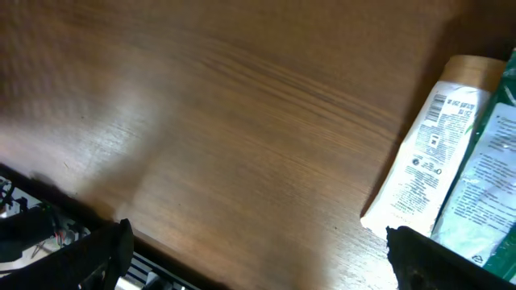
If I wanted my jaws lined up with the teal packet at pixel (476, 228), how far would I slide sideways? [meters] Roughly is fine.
Something like 0.20 meters right.
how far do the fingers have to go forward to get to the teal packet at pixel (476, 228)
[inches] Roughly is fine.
The teal packet at pixel (476, 228) is 4 inches ahead.
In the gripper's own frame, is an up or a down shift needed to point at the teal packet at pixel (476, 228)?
To aim directly at the teal packet at pixel (476, 228), the end effector must shift, in its own frame, down.
